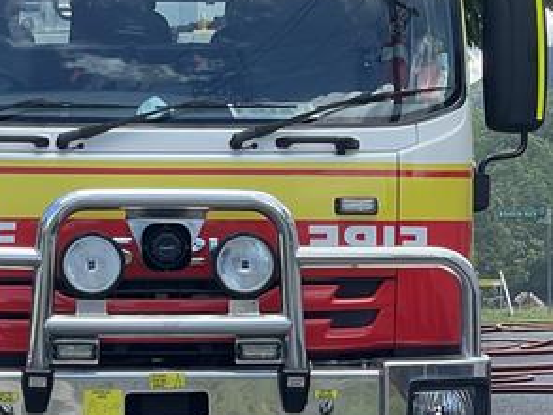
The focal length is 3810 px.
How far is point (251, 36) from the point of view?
44.8 ft

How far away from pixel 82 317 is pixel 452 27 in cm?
215

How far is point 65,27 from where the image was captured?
532 inches

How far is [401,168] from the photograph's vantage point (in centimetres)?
1322

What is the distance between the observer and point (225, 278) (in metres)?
12.7

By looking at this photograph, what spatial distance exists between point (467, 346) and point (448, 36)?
1.33 meters

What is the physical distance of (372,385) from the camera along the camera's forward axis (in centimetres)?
1275

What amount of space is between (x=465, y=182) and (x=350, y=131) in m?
0.53

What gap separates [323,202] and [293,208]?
123 mm

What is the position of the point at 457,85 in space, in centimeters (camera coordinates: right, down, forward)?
(65, -44, 1369)

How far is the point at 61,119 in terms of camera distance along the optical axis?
13079 millimetres

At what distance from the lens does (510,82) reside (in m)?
14.0

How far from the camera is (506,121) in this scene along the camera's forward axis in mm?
13975

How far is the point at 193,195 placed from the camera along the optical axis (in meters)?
12.5

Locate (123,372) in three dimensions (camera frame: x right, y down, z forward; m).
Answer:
(-0.50, 0.54, 12.55)

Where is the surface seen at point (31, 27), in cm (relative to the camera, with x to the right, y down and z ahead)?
(-87, -64, 1347)

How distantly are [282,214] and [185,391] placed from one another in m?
0.67

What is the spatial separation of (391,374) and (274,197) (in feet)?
2.46
